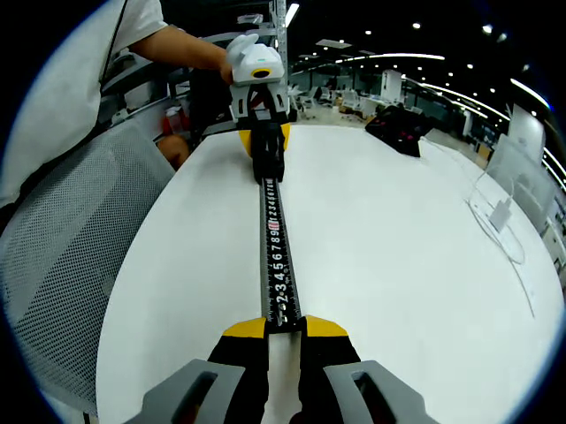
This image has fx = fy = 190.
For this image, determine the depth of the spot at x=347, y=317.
around 12.8 cm

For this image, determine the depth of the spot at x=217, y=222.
around 20.9 cm

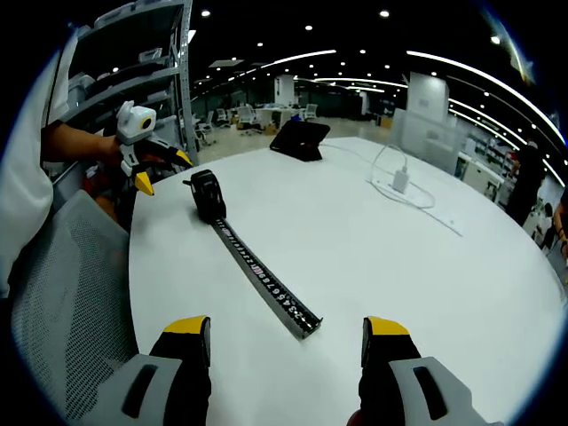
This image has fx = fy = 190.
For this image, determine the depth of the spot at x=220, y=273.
around 23.7 cm

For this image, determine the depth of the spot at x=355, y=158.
around 63.2 cm

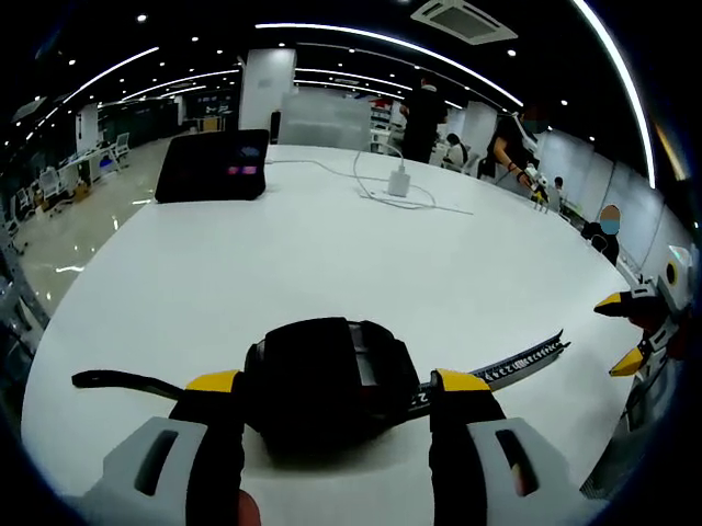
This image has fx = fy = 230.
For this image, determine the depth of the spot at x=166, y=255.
around 23.2 cm

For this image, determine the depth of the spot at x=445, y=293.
around 25.6 cm

